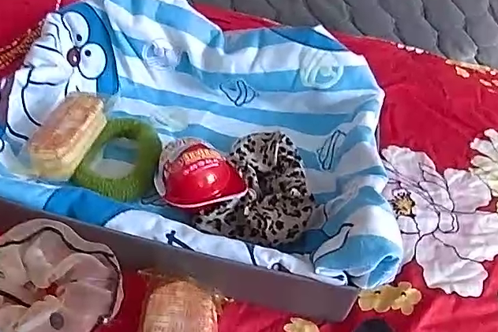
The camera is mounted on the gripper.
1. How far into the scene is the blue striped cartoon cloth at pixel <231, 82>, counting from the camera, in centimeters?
Approximately 42.3 cm.
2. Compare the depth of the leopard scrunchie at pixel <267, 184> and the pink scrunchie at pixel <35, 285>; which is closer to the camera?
The pink scrunchie.
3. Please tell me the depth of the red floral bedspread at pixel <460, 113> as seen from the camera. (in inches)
Approximately 17.0 in.
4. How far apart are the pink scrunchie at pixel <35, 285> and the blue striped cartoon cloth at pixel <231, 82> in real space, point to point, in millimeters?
Approximately 253 mm.
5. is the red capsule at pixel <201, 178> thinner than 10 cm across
Yes.
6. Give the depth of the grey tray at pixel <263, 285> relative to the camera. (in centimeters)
Approximately 27.9 cm.
